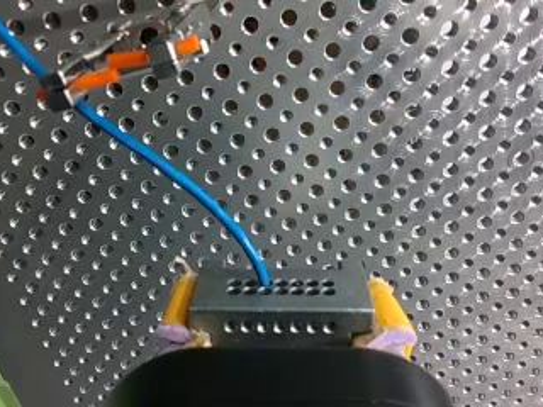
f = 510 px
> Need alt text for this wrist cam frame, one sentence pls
A blue cable runs from a clear connector with orange levers down to a grey gripper over a perforated metal sheet.
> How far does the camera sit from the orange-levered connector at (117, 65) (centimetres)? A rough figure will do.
12
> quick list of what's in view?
Blue cable, orange-levered connector, perforated metal sheet, grey gripper with yellow pads
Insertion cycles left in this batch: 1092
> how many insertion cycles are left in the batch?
1092 cycles
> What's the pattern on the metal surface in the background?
It's covered in rows of round punched holes.
